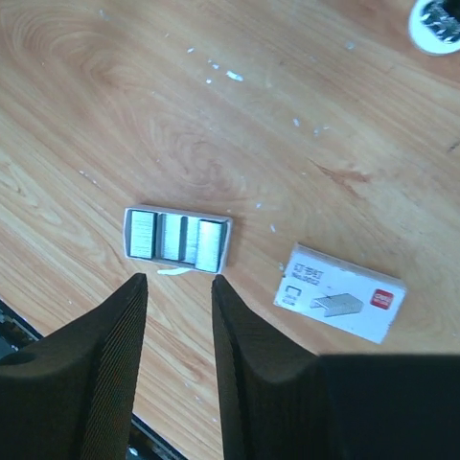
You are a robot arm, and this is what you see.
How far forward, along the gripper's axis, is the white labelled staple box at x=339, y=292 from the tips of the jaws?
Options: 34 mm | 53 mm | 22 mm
22 mm
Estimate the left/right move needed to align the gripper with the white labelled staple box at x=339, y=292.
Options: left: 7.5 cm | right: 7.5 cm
right: 7.5 cm
